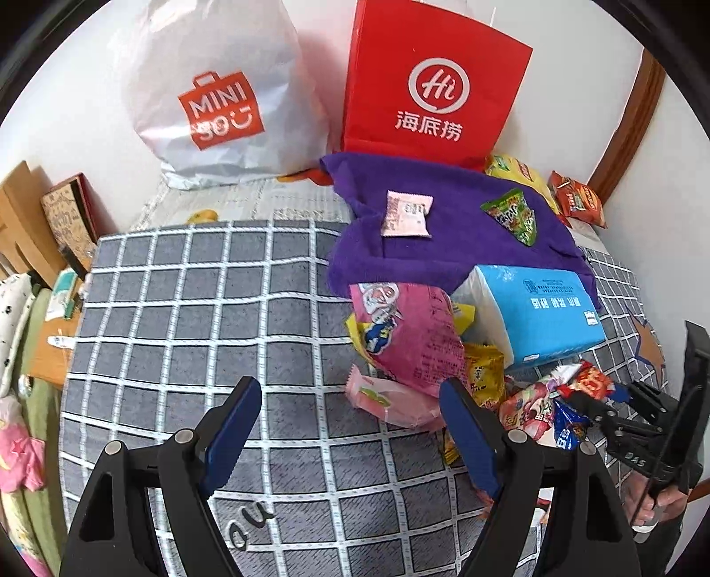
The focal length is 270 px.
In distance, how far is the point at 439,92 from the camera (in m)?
0.260

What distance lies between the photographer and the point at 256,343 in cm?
20.1

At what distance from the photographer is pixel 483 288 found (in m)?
0.198

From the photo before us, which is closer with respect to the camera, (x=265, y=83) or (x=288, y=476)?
(x=288, y=476)

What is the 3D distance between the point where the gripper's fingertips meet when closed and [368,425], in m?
0.072

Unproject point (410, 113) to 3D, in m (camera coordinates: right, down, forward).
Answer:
(0.079, -0.258, 0.290)

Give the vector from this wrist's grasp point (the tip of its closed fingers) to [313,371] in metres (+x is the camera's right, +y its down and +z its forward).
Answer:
(-0.027, 0.013, 0.067)

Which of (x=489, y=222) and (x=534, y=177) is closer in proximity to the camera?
(x=489, y=222)

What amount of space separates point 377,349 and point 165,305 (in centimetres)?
18.9

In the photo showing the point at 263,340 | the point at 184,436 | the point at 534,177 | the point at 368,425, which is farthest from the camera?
the point at 534,177

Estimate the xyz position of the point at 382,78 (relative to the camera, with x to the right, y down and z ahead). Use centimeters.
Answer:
(4.0, -28.1, 24.6)

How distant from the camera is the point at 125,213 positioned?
404mm

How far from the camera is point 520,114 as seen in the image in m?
0.355

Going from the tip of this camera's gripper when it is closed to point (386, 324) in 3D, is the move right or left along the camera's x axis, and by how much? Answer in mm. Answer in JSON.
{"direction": "right", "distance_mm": 24}

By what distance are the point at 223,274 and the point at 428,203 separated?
9.29 inches

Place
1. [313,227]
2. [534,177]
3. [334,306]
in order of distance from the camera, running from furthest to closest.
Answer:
[534,177]
[313,227]
[334,306]

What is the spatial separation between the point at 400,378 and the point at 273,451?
9.8 centimetres

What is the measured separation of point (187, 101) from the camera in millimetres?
200

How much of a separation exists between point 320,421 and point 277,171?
1.010 ft

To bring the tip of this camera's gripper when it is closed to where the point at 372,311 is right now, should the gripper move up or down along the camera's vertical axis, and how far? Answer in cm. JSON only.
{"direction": "up", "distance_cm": 3.2}

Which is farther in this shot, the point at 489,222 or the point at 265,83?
the point at 489,222

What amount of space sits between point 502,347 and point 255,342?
18.5 centimetres

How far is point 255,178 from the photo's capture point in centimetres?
32.5

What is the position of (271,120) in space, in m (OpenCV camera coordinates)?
(-0.089, -0.211, 0.247)

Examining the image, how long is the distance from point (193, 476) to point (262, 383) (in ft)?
0.442

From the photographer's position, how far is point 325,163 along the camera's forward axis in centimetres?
30.4

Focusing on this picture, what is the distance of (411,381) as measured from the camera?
0.160 m
